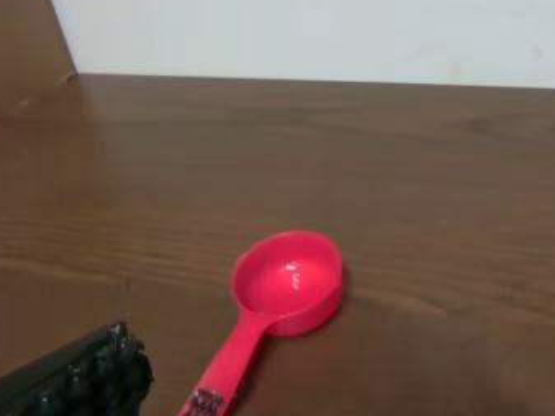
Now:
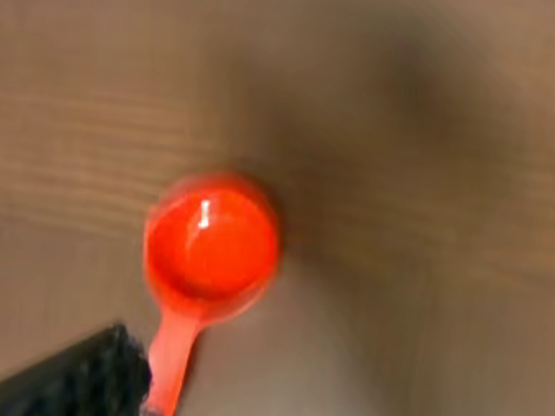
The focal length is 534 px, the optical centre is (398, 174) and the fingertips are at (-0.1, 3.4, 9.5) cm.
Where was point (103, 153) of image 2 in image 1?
[208, 241]
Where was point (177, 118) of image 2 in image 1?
[269, 223]
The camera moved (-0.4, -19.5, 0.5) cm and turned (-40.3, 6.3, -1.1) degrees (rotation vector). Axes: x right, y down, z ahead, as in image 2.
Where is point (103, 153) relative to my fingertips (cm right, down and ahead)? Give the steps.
Same point in image 1: (208, 241)
Lens distortion: small
Without the rotation = (208, 241) rotated by (40.3, -6.3, 1.1) degrees = (94, -189)
Disparity in y = -189 - 153 = -342 px
Pixels from centre = -189 - 174 = -363 px
Depth = (focal length * move down - pixels from centre * move ahead) / disparity = (534 * (-19.5) - (-363) * 0.5) / (-342) = (-10413 - (-181.5)) / (-342) = -10231.5 / (-342) = 29.9 cm
Right of the camera = (x - centre x) * depth / focal length = (103 - 398) * 29.9 / 534 = -16.5 cm
Down from the camera = (y - centre y) * depth / focal length = (153 - 174) * 29.9 / 534 = -1.2 cm
From the fingertips = (right, down, depth) - fingertips = (-16.5, -1.2, 29.9) - (-0.1, 3.4, 9.5) = (-16.4, -4.6, 20.4) cm
Between the fingers? no
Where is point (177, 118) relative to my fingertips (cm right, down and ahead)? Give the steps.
Same point in image 1: (269, 223)
Lens distortion: small
Without the rotation = (269, 223) rotated by (40.3, -6.3, 1.1) degrees = (169, -212)
Disparity in y = -212 - 118 = -330 px
Pixels from centre = -212 - 174 = -386 px
Depth = (focal length * move down - pixels from centre * move ahead) / disparity = (534 * (-19.5) - (-386) * 0.5) / (-330) = (-10413 - (-193)) / (-330) = -10220 / (-330) = 31.0 cm
Right of the camera = (x - centre x) * depth / focal length = (177 - 398) * 31.0 / 534 = -12.8 cm
Down from the camera = (y - centre y) * depth / focal length = (118 - 174) * 31.0 / 534 = -3.3 cm
From the fingertips = (right, down, depth) - fingertips = (-12.8, -3.3, 31.0) - (-0.1, 3.4, 9.5) = (-12.7, -6.7, 21.5) cm
Between the fingers? no
